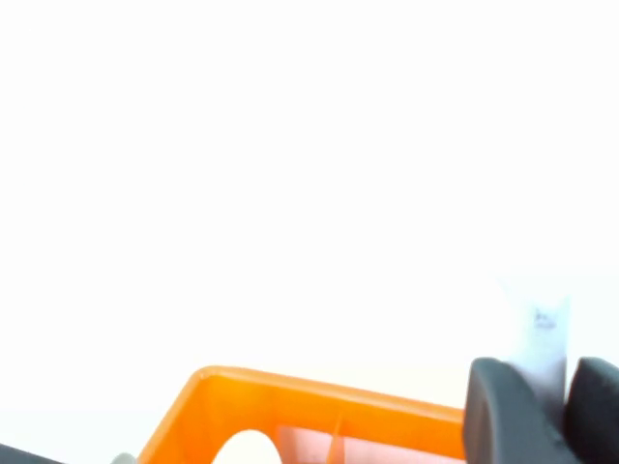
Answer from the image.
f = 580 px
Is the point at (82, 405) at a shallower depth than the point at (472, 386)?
no
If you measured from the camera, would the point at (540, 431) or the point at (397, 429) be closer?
That's the point at (540, 431).
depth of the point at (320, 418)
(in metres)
I'd say 0.260 m.
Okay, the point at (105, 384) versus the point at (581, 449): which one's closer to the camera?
The point at (581, 449) is the nearer one.
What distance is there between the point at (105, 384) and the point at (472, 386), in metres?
roughly 0.334 m
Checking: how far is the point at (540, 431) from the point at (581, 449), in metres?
Somewhere around 0.032 m.
